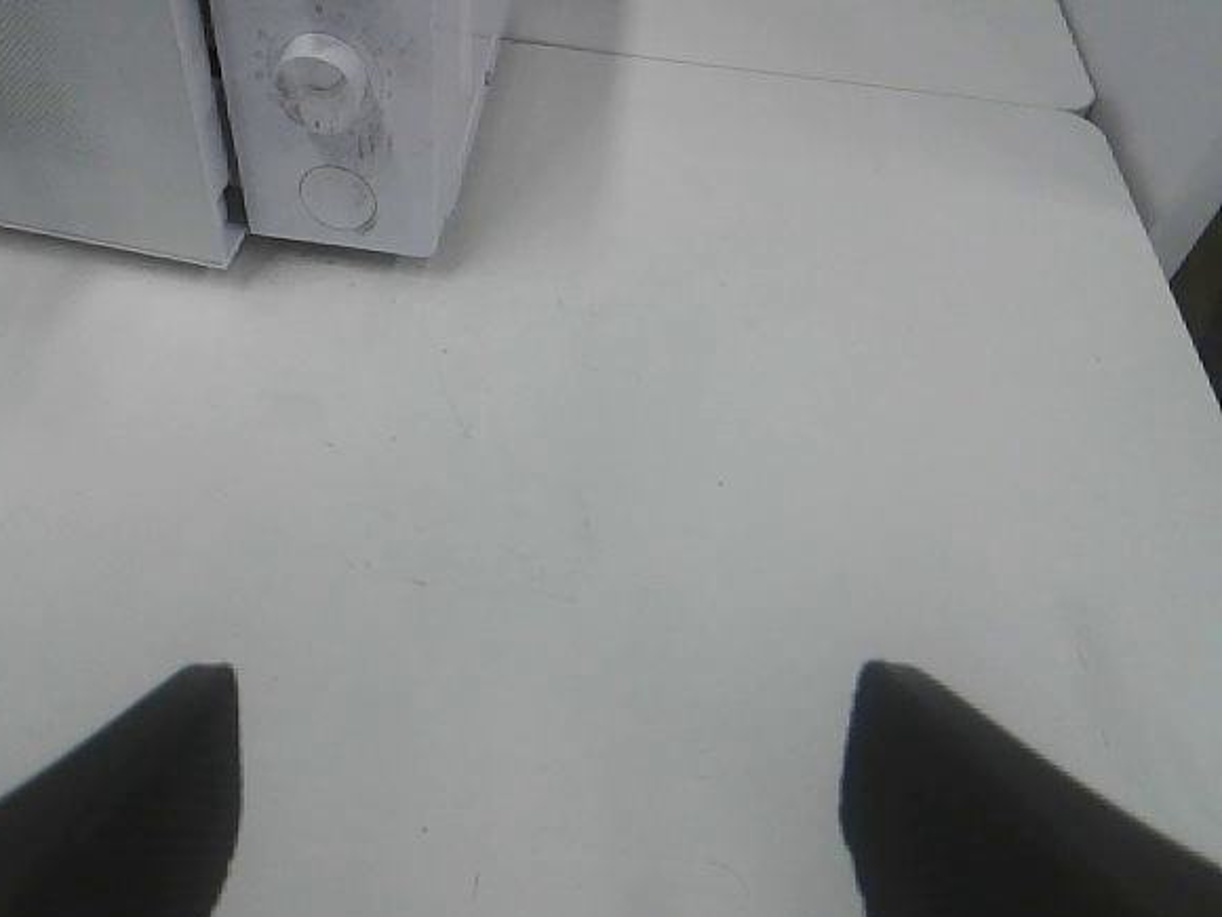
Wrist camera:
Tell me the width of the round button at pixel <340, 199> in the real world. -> The round button at pixel <340, 199>: about 3.5 cm.
